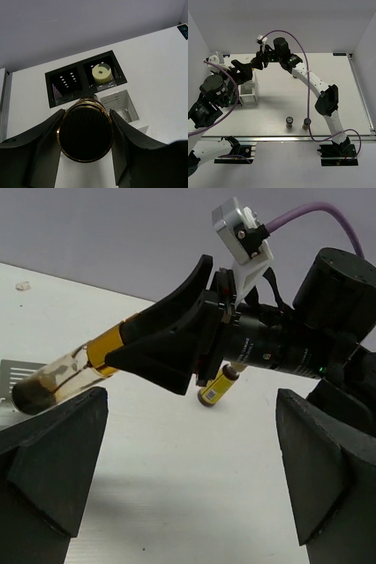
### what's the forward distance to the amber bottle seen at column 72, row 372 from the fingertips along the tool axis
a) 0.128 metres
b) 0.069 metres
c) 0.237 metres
a) 0.128 metres

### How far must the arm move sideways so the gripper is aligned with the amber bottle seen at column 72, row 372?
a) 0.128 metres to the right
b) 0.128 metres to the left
b) 0.128 metres to the left

